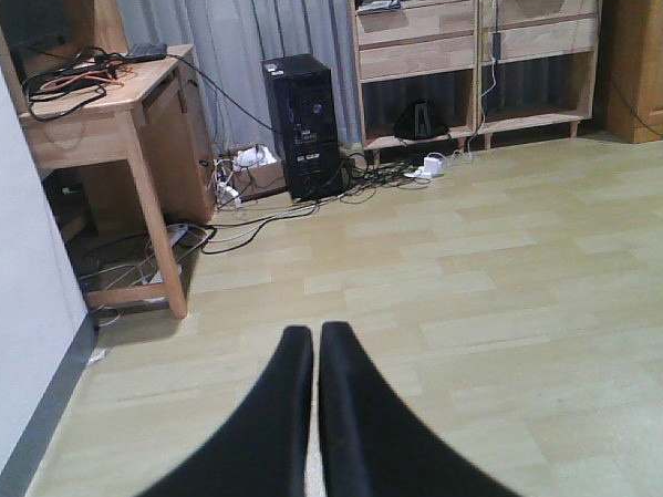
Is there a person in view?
No, there is no person in view.
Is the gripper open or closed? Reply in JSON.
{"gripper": "closed"}
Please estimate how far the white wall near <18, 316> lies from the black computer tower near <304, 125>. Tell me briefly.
Approximately 1.45 m.
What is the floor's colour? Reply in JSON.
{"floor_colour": "light beige"}
